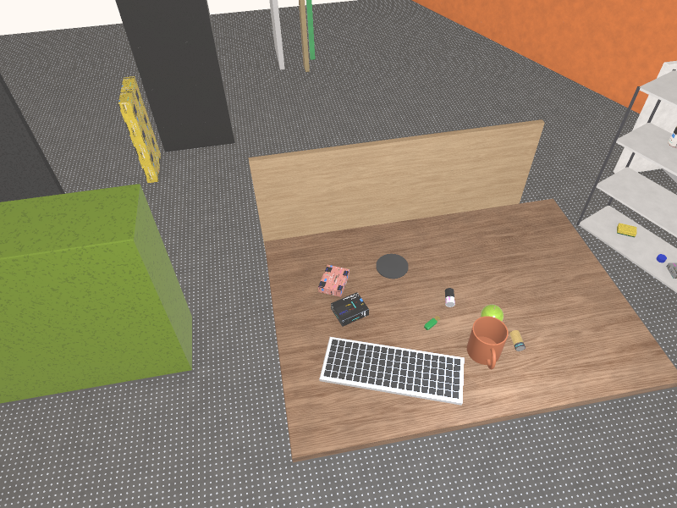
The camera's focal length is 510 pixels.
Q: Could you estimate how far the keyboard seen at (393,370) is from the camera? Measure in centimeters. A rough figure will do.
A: 131cm.
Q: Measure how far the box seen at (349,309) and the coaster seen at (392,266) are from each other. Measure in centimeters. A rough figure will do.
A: 22cm.
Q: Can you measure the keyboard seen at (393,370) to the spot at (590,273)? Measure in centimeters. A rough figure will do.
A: 70cm.
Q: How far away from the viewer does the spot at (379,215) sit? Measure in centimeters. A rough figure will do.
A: 194cm.
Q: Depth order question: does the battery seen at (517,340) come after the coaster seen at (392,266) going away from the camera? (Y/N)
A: N.
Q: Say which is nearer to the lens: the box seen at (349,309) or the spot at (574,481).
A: The box seen at (349,309).
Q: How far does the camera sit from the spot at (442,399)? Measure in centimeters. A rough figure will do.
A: 126cm.
